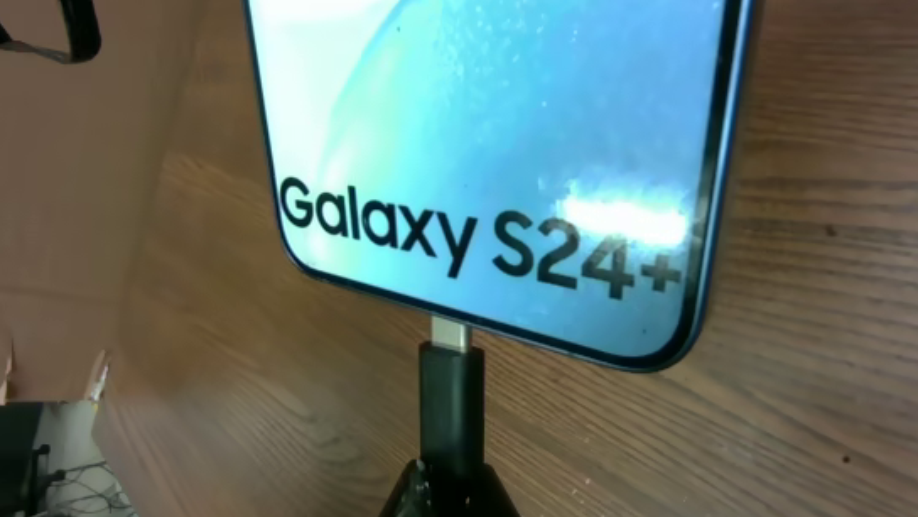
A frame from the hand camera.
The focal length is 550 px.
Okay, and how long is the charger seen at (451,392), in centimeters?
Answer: 2.4 centimeters
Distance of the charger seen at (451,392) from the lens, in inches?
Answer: 3.4 inches
